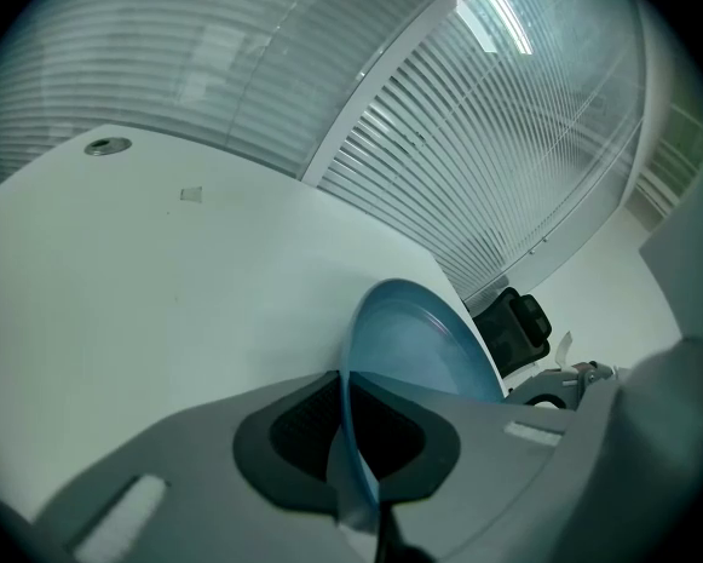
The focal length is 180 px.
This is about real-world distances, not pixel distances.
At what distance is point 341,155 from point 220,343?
359 millimetres

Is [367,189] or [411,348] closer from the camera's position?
[411,348]

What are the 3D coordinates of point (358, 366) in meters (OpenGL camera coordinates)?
(0.006, -0.067, -0.136)

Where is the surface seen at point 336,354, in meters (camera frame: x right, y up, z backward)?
(-0.011, -0.058, -0.139)

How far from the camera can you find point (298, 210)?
228mm

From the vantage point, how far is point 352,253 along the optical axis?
243 millimetres

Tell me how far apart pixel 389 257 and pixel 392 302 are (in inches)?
5.12

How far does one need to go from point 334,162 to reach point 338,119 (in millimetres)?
88

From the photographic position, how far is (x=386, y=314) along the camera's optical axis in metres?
0.182

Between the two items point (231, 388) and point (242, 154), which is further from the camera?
point (242, 154)

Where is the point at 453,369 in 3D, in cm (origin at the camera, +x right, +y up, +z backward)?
(13.1, -11.2, -20.4)

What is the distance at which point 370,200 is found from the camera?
402 mm

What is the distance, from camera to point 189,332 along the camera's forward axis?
0.262 ft

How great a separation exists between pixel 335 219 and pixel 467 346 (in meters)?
0.270

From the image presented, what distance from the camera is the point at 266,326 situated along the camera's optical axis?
0.115 meters

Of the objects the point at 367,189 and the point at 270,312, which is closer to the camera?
the point at 270,312

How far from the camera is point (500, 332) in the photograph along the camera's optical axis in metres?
0.998

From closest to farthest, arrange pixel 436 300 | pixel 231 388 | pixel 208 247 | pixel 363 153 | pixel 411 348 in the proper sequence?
pixel 231 388, pixel 208 247, pixel 411 348, pixel 436 300, pixel 363 153

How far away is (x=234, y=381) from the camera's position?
82 mm

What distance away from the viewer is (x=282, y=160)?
0.946 feet

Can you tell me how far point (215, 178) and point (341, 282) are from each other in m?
0.196

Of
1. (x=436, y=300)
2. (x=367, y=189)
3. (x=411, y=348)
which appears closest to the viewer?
(x=411, y=348)

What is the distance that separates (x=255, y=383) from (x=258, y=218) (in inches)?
6.12
